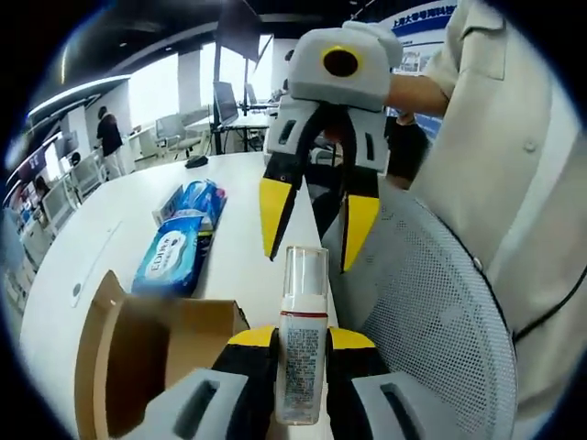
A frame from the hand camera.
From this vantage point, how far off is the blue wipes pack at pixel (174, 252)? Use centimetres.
26.4cm
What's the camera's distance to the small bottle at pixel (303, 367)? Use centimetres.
8.7cm
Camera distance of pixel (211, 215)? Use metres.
0.370m
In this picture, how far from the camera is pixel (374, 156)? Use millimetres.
119mm
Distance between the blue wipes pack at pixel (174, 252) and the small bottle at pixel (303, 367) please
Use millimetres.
277mm
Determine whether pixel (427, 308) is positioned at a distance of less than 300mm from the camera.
yes
